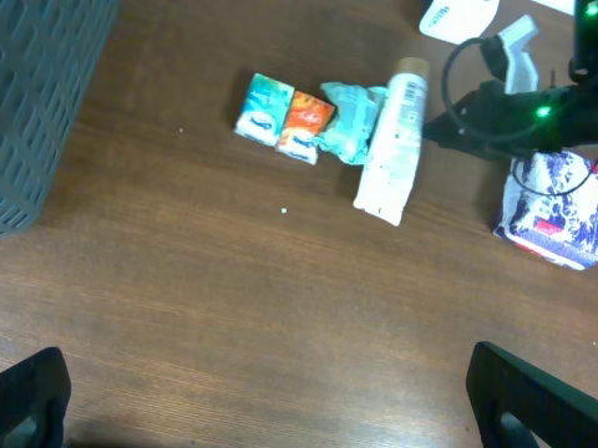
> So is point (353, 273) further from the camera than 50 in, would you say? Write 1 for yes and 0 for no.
0
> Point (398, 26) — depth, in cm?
58.5 cm.
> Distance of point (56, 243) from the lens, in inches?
15.7 in.
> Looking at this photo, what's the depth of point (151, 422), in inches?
15.2 in.
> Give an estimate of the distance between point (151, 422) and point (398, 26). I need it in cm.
59.1 cm.
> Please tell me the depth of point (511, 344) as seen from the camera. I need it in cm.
51.4 cm.
